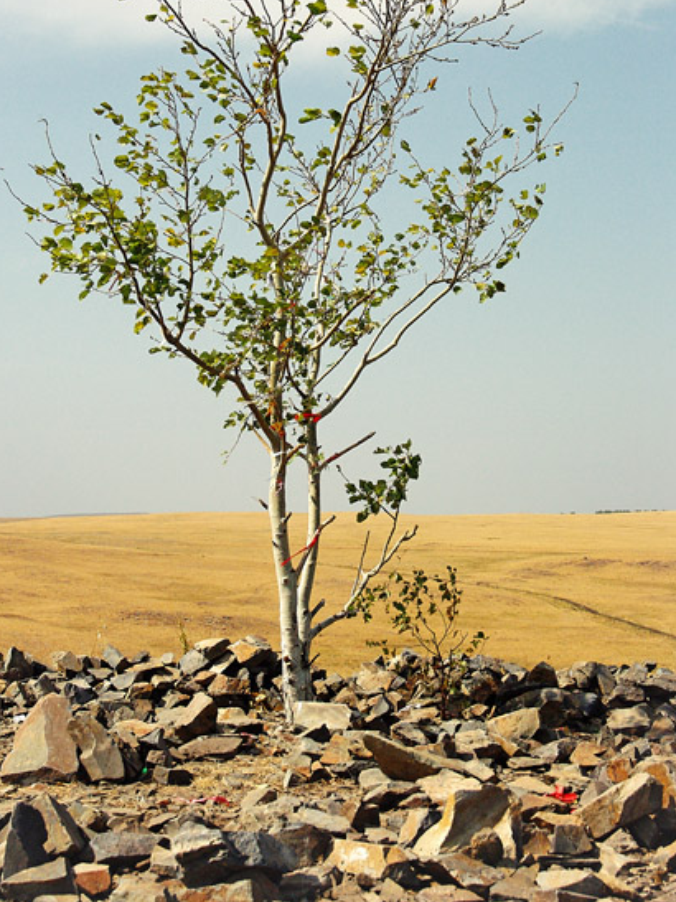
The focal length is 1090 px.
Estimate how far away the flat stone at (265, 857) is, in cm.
523.4
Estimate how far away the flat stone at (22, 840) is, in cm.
531.2
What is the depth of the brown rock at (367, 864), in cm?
535.9
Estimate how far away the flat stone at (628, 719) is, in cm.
850.0
